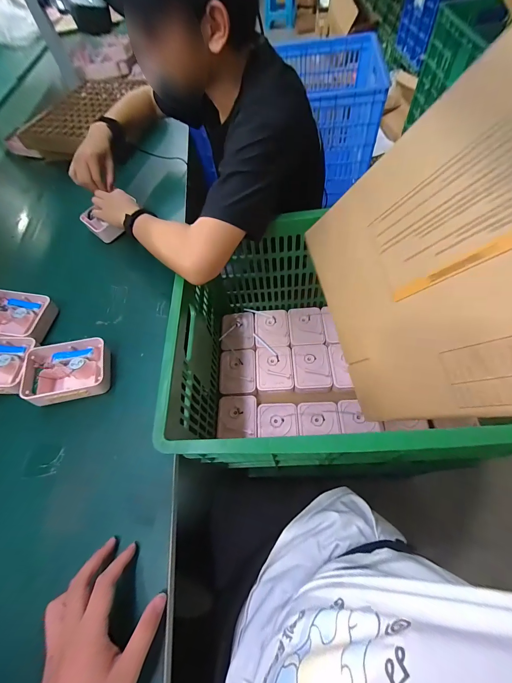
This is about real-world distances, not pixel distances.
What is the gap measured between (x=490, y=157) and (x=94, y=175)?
747mm

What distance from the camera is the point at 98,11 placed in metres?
0.383

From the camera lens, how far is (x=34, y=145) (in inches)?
31.52

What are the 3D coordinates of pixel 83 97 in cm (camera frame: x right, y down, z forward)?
(-56.0, -79.2, 92.0)

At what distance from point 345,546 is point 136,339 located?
505 millimetres

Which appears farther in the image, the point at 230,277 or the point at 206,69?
the point at 230,277

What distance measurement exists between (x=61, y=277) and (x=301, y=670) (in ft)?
2.653

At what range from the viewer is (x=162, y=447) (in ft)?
1.266

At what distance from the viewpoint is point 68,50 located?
3.263 ft

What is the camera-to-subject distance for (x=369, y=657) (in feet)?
0.767

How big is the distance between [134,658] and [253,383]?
1.671 feet

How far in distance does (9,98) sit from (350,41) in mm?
1467

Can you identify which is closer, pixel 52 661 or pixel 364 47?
pixel 52 661

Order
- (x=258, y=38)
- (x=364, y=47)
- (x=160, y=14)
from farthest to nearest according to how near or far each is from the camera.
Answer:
(x=364, y=47) > (x=258, y=38) > (x=160, y=14)

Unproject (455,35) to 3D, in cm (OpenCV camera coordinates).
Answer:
(74.3, -114.1, 105.8)

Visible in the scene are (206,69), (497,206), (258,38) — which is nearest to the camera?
(497,206)

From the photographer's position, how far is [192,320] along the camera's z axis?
0.590m

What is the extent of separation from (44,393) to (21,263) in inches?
29.16

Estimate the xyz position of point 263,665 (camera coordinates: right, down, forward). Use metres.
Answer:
(0.009, 0.382, 0.334)

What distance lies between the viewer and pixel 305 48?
107.8 cm

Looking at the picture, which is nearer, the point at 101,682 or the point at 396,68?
the point at 101,682

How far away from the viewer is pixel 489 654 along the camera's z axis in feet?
0.628

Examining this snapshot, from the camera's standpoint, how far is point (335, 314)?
1.920 ft
